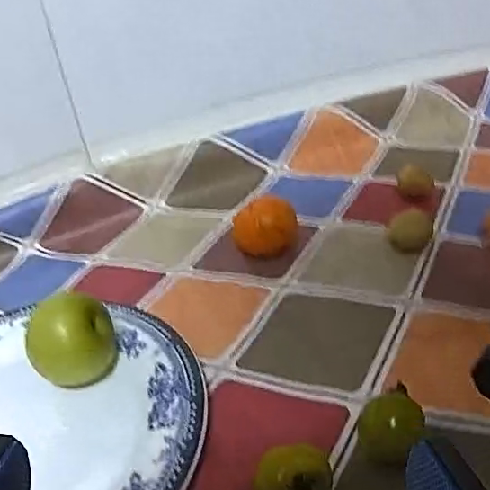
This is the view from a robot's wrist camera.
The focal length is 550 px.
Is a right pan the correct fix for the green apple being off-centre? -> no
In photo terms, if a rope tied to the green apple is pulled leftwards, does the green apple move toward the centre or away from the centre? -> away from the centre
